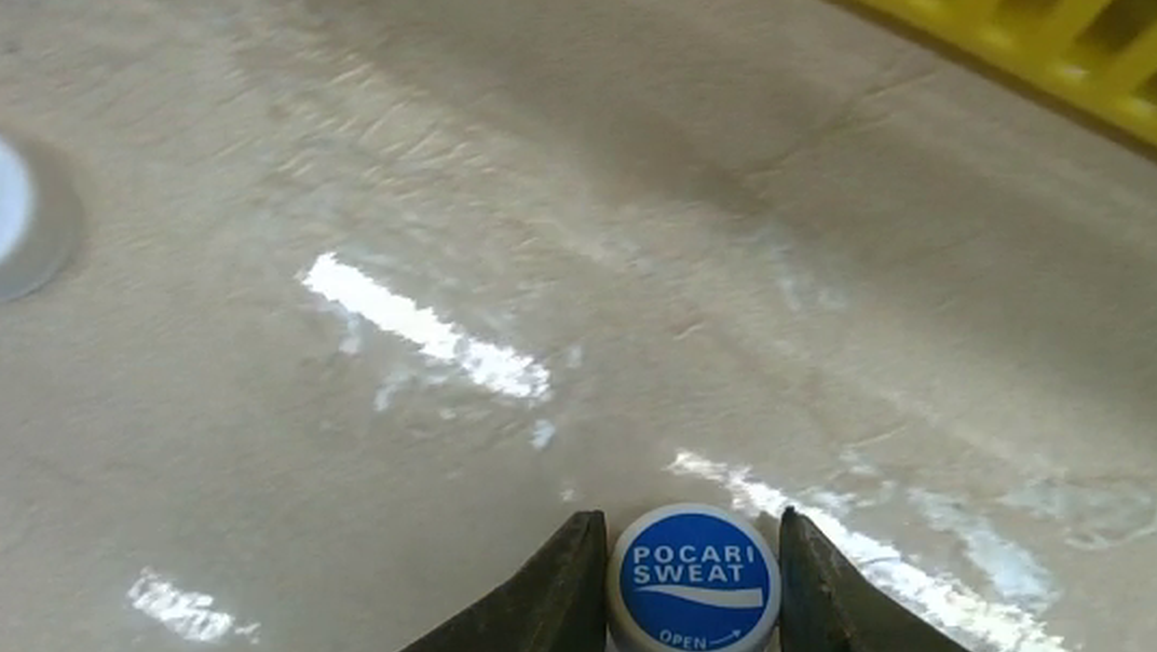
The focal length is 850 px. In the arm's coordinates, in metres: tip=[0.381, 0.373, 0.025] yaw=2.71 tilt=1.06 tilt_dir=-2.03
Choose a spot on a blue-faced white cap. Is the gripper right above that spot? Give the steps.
Blue-faced white cap: at (691, 571)
Spot straight below the gripper: (693, 534)
Gap right in the image ≈ -0.001 m
Gap up in the image ≈ -0.007 m
Image right, in the arm's axes = (cos(yaw), sin(yaw)) = (cos(2.71), sin(2.71)) = (-0.908, 0.418)
Image up, in the arm's axes = (-sin(yaw), cos(yaw)) = (-0.418, -0.908)
Move = gap right × image right + gap up × image up = -0.001 × (-0.908, 0.418) + (-0.007) × (-0.418, -0.908) = (0.004, 0.006) m
Target = tip + move = (0.381, 0.373) + (0.004, 0.006) = (0.385, 0.379) m
Length of the move = √(0.004² + 0.006²) = 0.007 m
Lined up (within 0.02 m)? 0.007 < 0.02, so yes
